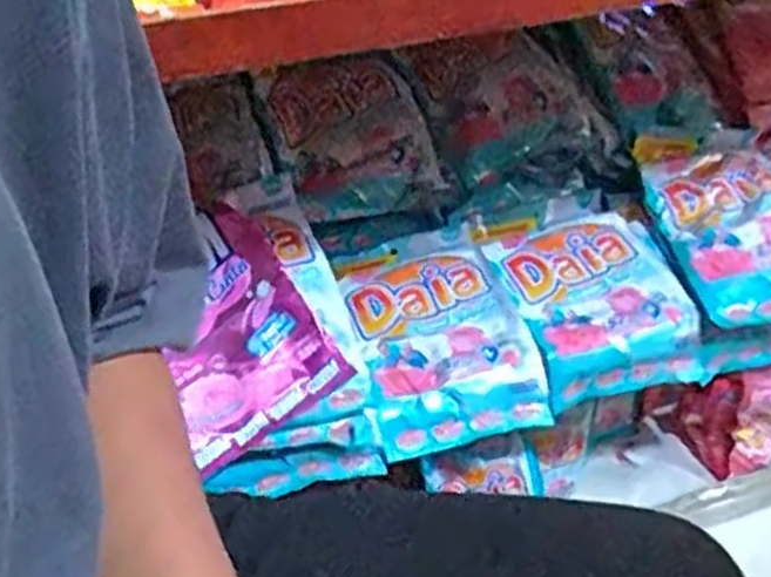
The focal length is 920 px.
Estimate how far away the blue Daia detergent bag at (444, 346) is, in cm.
78.0
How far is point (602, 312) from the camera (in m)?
0.802
